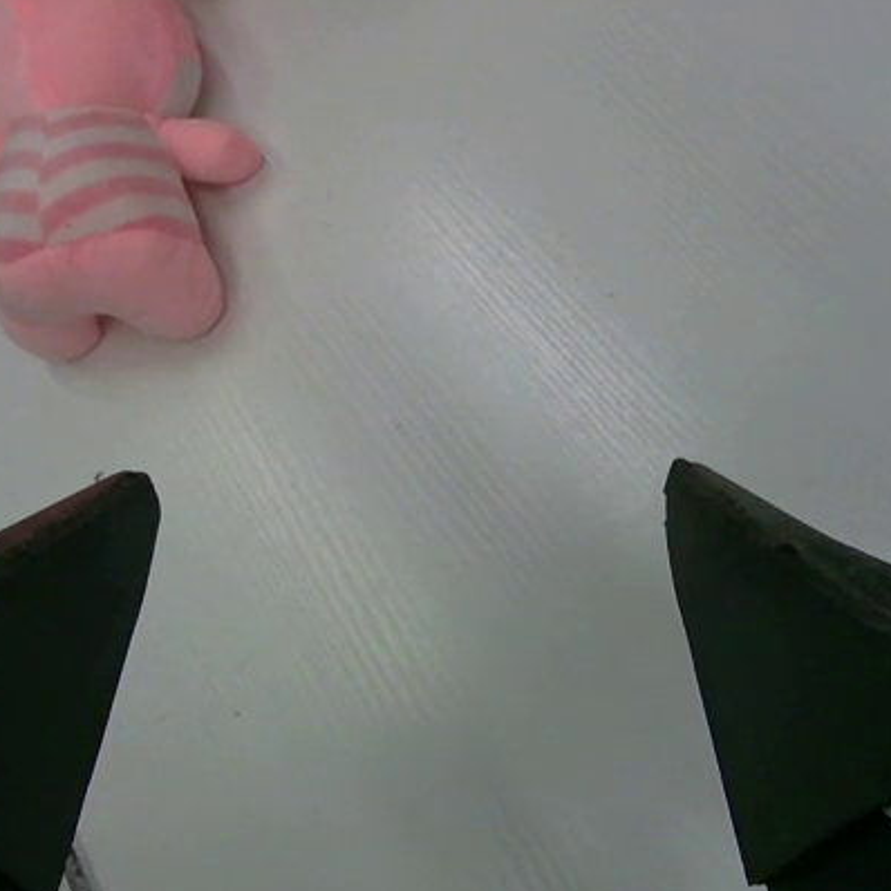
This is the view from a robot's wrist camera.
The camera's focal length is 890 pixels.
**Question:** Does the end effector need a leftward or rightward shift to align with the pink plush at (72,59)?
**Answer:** left

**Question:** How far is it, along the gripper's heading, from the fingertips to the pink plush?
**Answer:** about 24.6 cm

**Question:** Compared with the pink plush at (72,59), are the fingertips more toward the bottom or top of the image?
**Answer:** bottom

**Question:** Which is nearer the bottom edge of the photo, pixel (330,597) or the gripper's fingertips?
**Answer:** pixel (330,597)

